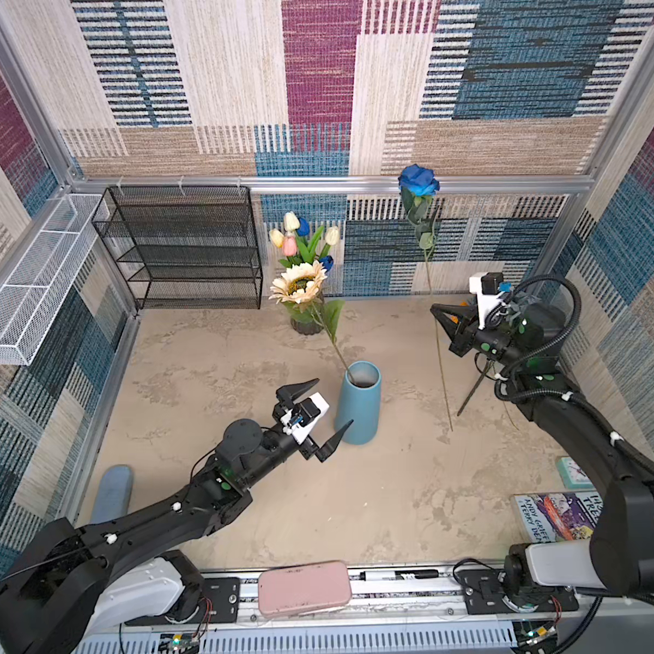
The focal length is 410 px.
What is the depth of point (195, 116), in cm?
86.0
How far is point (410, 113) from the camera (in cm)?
86.9
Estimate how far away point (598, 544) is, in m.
0.476
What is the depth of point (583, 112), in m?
0.885
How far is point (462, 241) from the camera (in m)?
1.150
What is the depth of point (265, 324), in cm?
118.2
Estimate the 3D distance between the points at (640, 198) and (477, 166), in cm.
33.4
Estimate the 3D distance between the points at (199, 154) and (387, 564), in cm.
95.1
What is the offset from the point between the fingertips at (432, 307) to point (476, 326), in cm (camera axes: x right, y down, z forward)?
5.0, 3.8, -8.8
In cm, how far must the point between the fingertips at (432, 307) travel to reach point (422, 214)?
17.6
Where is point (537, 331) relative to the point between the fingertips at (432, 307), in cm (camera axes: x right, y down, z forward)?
11.3, 4.8, -16.5
